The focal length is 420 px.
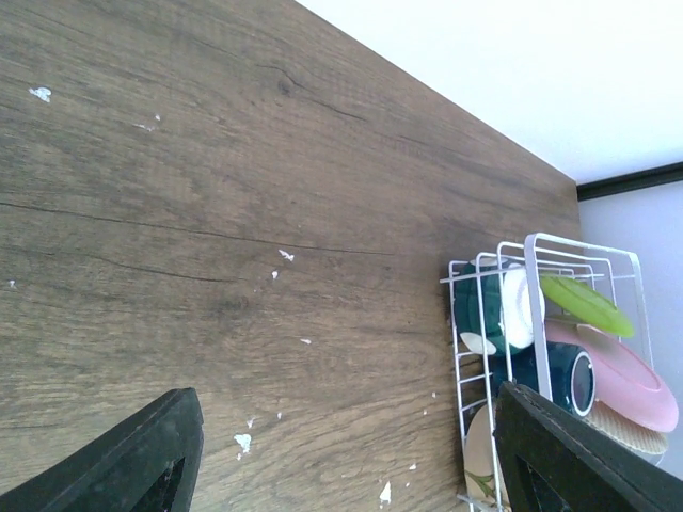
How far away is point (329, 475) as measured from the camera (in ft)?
1.103

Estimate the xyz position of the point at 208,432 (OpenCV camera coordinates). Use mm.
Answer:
(-90, 114, 273)

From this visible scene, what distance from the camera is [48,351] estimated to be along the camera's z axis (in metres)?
0.220

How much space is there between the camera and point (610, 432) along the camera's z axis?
0.496 metres

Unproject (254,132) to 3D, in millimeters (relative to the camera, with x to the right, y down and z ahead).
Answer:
(-72, -100, 329)

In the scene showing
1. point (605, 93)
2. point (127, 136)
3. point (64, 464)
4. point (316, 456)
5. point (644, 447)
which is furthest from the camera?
point (605, 93)

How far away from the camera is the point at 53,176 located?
0.761ft

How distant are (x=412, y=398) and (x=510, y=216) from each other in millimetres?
347

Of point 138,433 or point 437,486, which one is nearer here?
point 138,433

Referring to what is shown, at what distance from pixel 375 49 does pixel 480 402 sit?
1.384 ft

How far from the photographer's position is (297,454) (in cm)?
31.8

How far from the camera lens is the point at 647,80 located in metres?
0.514

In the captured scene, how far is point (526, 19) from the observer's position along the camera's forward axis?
16.12 inches

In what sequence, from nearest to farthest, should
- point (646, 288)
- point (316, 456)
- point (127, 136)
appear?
point (127, 136)
point (316, 456)
point (646, 288)

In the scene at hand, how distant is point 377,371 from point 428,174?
239 mm

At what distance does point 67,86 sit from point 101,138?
0.033 m

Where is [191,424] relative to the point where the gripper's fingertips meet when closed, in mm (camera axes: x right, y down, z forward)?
(-34, 1, -6)

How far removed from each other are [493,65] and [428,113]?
89mm

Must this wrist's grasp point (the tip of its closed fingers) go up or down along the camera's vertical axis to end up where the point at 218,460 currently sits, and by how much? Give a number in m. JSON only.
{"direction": "down", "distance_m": 0.099}

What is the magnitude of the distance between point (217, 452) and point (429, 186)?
354mm

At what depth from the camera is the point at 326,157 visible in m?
0.380

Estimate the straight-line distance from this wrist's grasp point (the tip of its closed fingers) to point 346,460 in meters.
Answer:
0.289

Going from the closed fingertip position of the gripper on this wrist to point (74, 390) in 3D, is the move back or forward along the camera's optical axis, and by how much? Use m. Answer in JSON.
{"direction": "forward", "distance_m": 0.130}

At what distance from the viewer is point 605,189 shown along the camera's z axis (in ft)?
2.813

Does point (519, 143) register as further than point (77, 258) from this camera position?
Yes

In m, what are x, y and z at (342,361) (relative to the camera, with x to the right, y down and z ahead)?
(-0.003, 0.087, 0.361)

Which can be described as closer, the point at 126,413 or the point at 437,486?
the point at 126,413
